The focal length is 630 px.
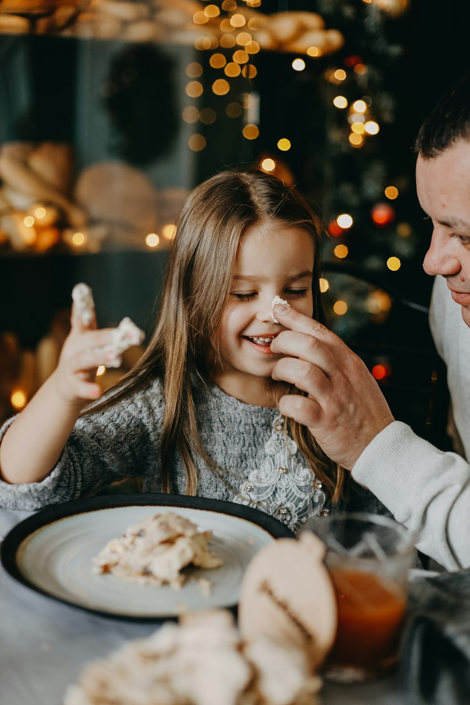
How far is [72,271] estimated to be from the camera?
8.75 ft

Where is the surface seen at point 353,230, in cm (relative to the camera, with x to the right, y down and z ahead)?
(62, -64, 328)

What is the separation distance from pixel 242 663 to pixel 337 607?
13cm

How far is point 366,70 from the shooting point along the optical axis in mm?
3109

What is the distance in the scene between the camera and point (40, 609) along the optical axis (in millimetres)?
690

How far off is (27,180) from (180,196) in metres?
0.72

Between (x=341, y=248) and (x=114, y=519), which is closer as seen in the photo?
(x=114, y=519)

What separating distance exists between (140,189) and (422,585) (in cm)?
237

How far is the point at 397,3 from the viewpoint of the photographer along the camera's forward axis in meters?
3.08

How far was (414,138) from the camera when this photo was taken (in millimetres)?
3223

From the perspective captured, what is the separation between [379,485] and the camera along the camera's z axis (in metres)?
0.92

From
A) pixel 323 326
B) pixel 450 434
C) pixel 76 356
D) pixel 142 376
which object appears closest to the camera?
pixel 76 356

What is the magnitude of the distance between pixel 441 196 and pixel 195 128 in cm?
208

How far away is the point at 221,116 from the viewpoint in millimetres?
3000

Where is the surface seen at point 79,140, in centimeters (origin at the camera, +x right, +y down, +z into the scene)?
(-64, -87, 258)

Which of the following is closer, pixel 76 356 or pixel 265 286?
pixel 76 356

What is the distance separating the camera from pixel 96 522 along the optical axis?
0.85 m

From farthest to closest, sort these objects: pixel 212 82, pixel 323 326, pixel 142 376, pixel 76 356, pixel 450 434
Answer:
pixel 212 82 > pixel 450 434 > pixel 142 376 > pixel 323 326 > pixel 76 356

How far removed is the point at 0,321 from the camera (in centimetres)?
254

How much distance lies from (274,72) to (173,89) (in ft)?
1.92

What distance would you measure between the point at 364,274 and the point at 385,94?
5.97 ft

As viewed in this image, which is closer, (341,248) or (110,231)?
(110,231)

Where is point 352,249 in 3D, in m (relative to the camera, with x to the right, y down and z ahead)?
(0.62, -0.54, 3.30)
